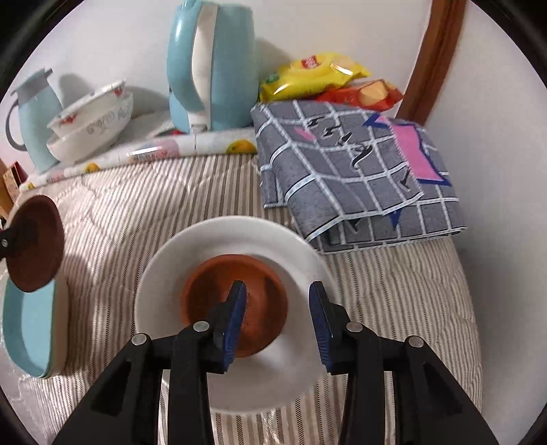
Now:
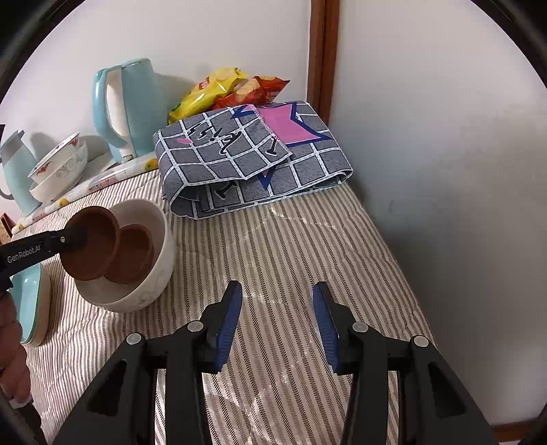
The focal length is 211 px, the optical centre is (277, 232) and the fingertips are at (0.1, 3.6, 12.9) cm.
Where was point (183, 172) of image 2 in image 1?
[333, 193]
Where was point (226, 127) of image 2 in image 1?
[356, 133]
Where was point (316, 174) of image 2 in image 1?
[440, 224]
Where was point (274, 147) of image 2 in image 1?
[406, 180]
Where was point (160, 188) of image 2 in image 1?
[255, 187]
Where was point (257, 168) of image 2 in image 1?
[393, 202]
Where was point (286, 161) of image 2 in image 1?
[416, 200]
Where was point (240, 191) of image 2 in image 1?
[371, 226]
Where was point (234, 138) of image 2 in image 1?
[365, 152]
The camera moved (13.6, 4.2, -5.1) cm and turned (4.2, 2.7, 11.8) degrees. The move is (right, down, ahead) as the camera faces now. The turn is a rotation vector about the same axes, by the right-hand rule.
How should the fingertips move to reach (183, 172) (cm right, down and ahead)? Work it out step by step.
Same point in image 1: (333, 193)
Lens distortion: too large to triangulate
Depth ≈ 21.6 cm
Right of the camera ≈ -10.7 cm
Down from the camera ≈ -6.9 cm
Offset = (right, down, depth) - fingertips = (-10.7, -6.9, 21.6) - (0.1, 3.6, 12.9) = (-10.8, -10.5, 8.7) cm
Between the fingers? no
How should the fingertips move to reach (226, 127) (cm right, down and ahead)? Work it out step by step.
Same point in image 1: (356, 133)
Lens distortion: too large to triangulate
Depth ≈ 28.1 cm
Right of the camera ≈ -7.7 cm
Down from the camera ≈ -15.8 cm
Offset = (right, down, depth) - fingertips = (-7.7, -15.8, 28.1) - (0.1, 3.6, 12.9) = (-7.8, -19.4, 15.2) cm
Between the fingers? no
